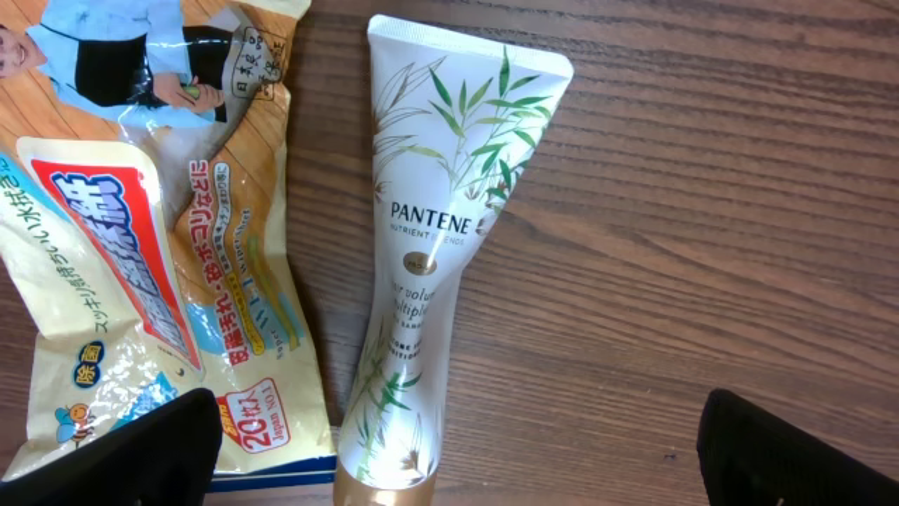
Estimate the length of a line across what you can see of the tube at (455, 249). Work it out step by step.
Real size ≈ 17.9 cm
Endpoints: (440, 455), (471, 37)
Size in the image = √((471 − 440)² + (455 − 37)²) = 419 px
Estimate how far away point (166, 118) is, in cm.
14.2
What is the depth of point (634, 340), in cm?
24.1
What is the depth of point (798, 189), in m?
0.22
